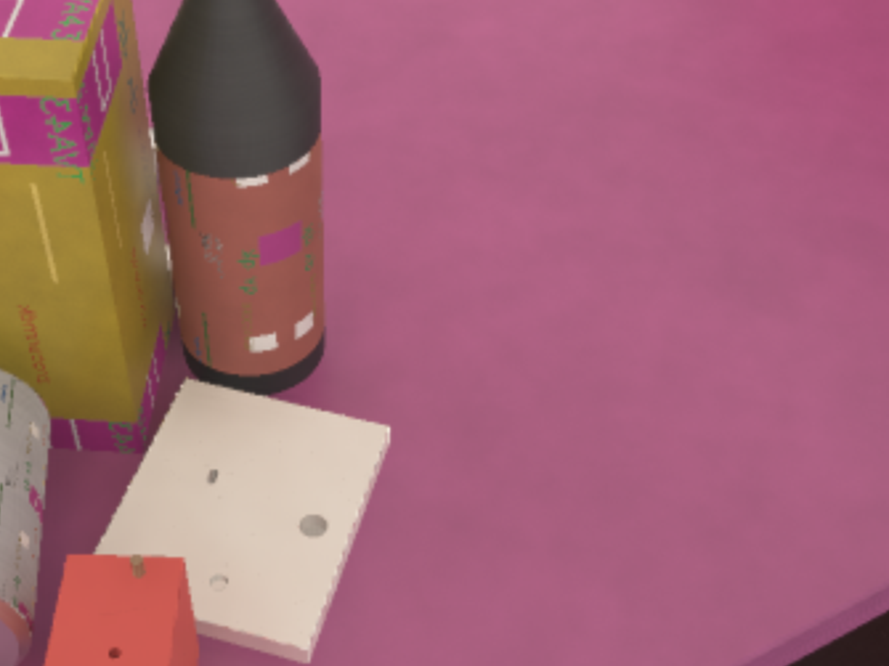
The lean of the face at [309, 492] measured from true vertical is 90°.
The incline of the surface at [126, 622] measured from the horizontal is 0°.
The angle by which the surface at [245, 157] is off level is 90°.
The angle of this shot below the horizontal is 46°.
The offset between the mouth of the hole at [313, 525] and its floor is 0.8cm.
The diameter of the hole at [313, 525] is 1.2cm.
